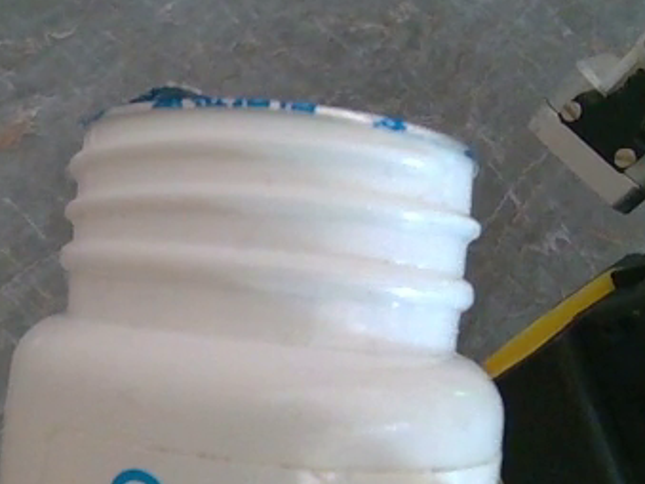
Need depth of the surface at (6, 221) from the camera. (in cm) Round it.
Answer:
26
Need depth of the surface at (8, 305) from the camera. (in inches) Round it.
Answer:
10
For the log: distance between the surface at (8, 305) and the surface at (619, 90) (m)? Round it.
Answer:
0.20
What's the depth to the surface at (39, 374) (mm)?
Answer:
57
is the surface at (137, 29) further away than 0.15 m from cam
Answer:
yes
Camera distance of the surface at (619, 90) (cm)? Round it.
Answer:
21
